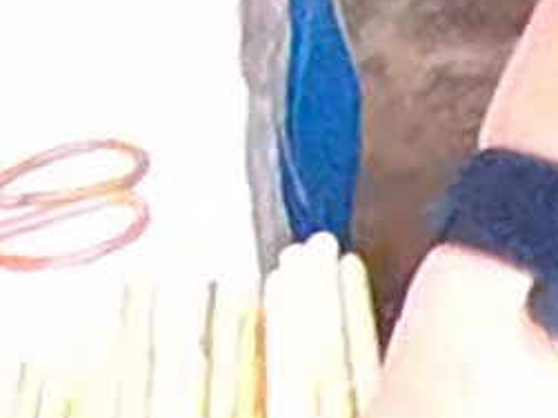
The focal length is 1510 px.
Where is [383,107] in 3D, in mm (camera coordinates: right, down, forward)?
(79, -76, 1137)

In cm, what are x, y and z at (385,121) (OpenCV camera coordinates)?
(8.0, -6.5, 112.5)

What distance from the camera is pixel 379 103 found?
44.92 inches

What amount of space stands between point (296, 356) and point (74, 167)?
0.547 ft

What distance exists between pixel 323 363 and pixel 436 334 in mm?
208

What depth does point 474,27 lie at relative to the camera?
1.191 metres

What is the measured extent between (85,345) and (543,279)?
0.288 meters

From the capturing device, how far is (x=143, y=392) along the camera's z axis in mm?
513

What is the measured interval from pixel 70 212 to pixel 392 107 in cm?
56.3

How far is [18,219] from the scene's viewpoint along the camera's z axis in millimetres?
599

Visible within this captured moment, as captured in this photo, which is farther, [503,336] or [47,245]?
[47,245]

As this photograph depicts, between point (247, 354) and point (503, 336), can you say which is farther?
point (247, 354)

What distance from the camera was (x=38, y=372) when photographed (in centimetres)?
52.3

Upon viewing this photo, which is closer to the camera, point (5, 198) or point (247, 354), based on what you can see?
point (247, 354)

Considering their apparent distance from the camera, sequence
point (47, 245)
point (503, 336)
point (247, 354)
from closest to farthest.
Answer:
point (503, 336) < point (247, 354) < point (47, 245)

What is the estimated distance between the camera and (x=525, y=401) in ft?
0.874

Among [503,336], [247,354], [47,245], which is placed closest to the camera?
[503,336]

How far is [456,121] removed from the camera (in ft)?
3.619

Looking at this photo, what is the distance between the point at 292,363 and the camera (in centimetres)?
48.6

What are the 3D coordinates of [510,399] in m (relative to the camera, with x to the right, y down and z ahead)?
(0.041, 0.034, 0.267)

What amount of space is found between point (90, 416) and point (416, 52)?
2.379 feet

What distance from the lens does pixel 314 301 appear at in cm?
51.0
